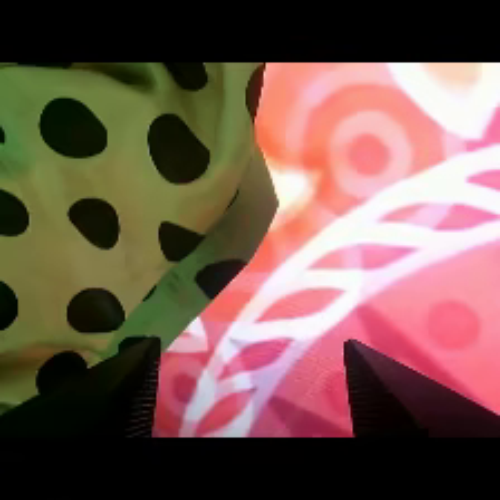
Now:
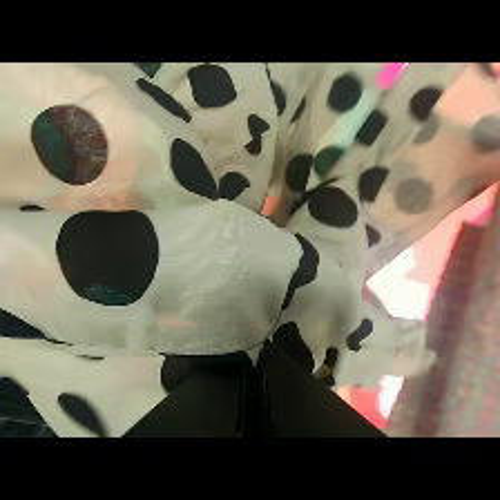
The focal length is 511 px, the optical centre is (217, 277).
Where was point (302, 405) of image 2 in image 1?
on the gripper
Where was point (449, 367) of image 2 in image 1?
out of view
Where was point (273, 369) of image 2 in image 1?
on the gripper
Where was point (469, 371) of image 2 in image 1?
out of view
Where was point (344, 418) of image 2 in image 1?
on the gripper
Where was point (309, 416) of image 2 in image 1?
on the gripper
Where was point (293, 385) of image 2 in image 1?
on the gripper
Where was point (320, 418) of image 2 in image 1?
on the gripper
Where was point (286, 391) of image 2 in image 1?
on the gripper
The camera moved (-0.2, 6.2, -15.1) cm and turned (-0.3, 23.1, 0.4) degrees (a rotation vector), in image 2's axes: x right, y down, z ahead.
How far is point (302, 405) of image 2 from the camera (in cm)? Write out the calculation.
Match in image 1: it moves with the camera, so can't triangulate
Estimated depth ≈ 11.3 cm
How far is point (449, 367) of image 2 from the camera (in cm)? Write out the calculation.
Match in image 1: out of view, so can't triangulate
Estimated depth ≈ 34.5 cm
